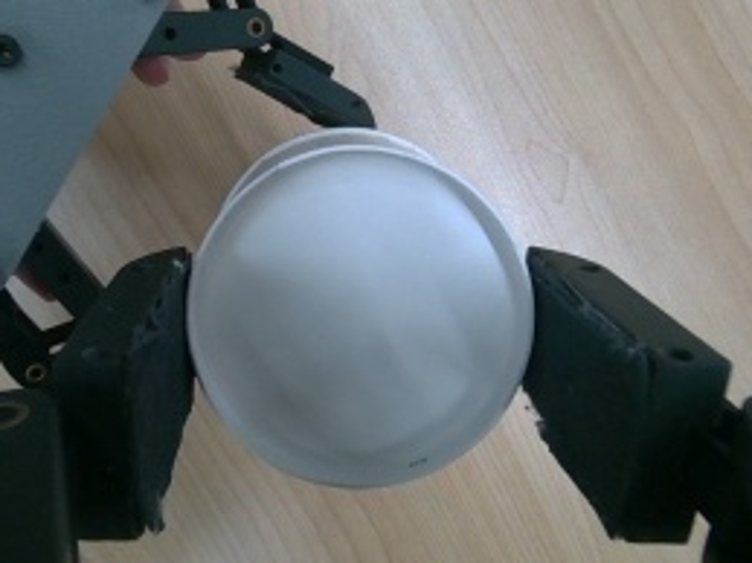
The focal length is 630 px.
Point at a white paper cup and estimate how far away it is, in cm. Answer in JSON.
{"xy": [358, 303], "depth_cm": 9.0}
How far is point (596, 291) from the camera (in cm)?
8.5
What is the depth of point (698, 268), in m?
0.281
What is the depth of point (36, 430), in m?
0.062
